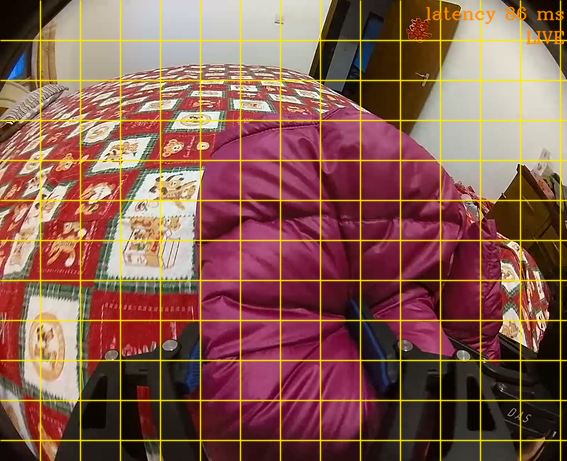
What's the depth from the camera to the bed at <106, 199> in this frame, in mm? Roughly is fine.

Approximately 161 millimetres.

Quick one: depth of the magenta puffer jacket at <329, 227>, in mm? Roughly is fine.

The depth is 102 millimetres.

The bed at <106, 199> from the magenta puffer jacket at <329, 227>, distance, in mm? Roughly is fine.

Best guess: 210 millimetres.

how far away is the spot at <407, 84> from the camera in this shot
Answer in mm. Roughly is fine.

Roughly 1425 millimetres.

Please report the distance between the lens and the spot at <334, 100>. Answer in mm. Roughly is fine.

Roughly 527 millimetres.

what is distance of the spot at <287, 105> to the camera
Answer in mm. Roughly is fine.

Close to 398 millimetres.

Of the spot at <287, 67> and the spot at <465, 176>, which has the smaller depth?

That's the spot at <465, 176>.

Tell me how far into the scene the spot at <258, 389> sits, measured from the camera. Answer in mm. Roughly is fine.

66 millimetres from the camera.

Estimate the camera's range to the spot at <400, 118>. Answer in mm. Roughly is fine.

1680 millimetres or so.

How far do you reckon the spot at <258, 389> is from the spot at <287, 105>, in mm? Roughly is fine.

Approximately 481 millimetres.

